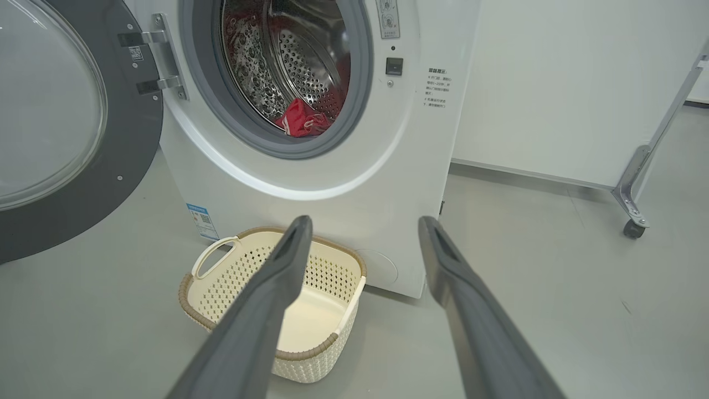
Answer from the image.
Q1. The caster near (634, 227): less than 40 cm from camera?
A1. no

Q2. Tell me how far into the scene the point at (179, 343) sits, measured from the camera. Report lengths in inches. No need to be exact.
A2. Depth: 19 in.

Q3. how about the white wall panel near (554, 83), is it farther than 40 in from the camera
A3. no

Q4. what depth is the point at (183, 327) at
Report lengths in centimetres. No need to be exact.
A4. Close to 51 cm.

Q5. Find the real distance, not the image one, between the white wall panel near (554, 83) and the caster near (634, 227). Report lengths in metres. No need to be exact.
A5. About 0.46 m apart.

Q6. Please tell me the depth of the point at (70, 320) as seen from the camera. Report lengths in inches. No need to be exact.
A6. Approximately 20 in.

